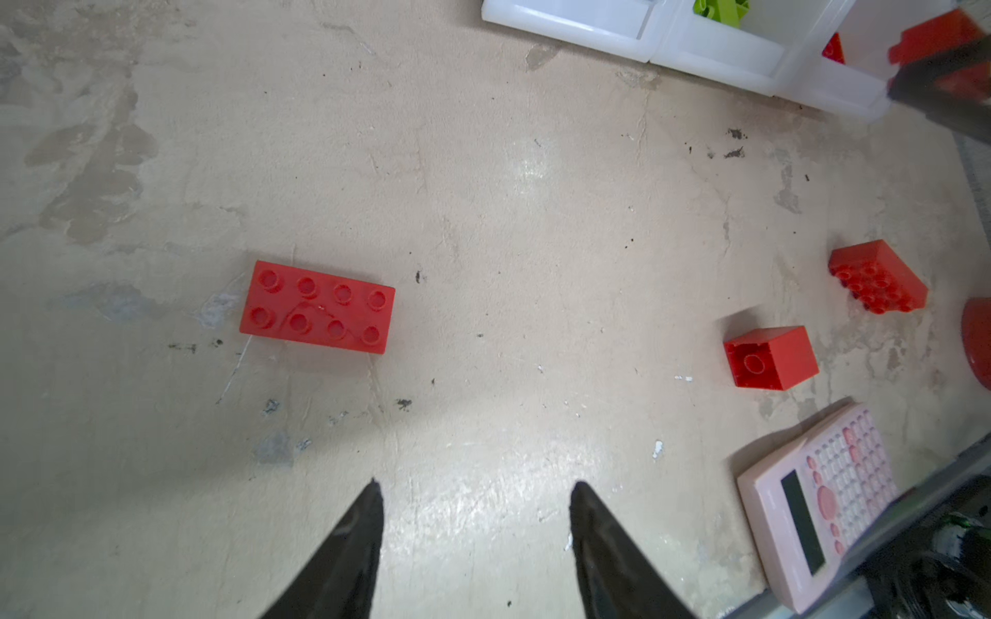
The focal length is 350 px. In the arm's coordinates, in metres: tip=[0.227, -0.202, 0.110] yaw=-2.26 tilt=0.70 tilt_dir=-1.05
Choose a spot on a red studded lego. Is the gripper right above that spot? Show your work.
Red studded lego: pixel (304, 306)
Going straight down, the gripper lands at: (420, 434)
Error right in the image ≈ -0.058 m
Error up in the image ≈ 0.060 m
Image right, in the arm's axes = (cos(yaw), sin(yaw)) = (cos(-2.26), sin(-2.26)) = (-0.636, -0.772)
Image up, in the arm's axes = (-sin(yaw), cos(yaw)) = (0.772, -0.636)
Move = error right × image right + error up × image up = -0.058 × (-0.636, -0.772) + 0.060 × (0.772, -0.636) = (0.083, 0.007) m
New position = tip + move = (0.227, -0.202) + (0.083, 0.007) = (0.310, -0.195) m
Length of the move = √(0.083² + 0.007²) = 0.083 m
Lined up (within 0.02 m)? 0.083 ≥ 0.02, so no
